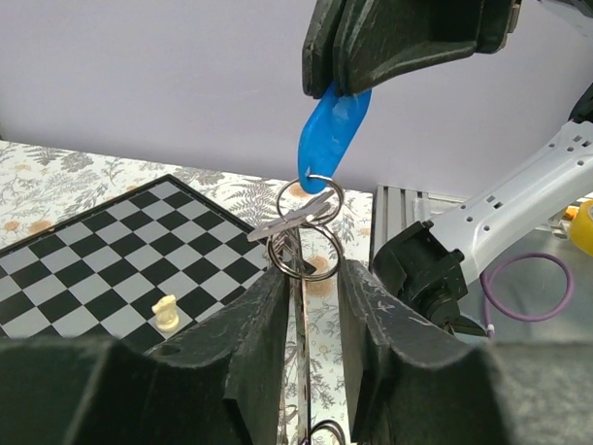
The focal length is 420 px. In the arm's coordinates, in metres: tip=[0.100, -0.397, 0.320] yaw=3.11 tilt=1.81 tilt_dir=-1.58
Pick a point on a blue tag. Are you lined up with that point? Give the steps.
Blue tag: pixel (341, 112)
Where the gripper would land if it went straight down: (312, 268)
Gap right in the picture ~ 0.006 m
Gap up in the picture ~ 0.012 m
Picture right, in the arm's axes = (cos(yaw), sin(yaw)) = (cos(3.11), sin(3.11)) = (-1.000, 0.032)
Picture up, in the arm's axes = (-sin(yaw), cos(yaw)) = (-0.032, -1.000)
Move = gap right * picture right + gap up * picture up = 0.006 * (-1.000, 0.032) + 0.012 * (-0.032, -1.000) = (-0.006, -0.012) m
Target = tip + move = (0.100, -0.397) + (-0.006, -0.012) = (0.094, -0.409) m
Length of the move = sqrt((-0.006)**2 + (-0.012)**2) = 0.013 m
Lined up (within 0.02 m)? 0.013 < 0.02, so yes
